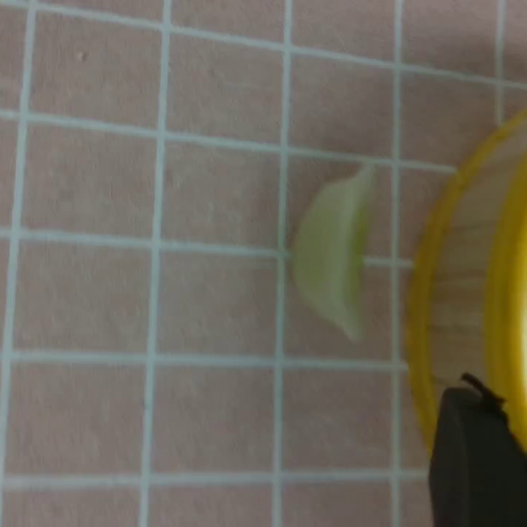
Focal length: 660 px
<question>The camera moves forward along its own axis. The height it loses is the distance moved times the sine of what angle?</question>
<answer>73°.</answer>
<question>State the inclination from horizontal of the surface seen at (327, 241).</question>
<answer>1°.</answer>
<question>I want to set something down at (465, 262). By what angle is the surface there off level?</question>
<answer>85°.</answer>
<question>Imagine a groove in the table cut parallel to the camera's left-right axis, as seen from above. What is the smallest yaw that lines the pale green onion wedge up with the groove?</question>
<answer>83°.</answer>
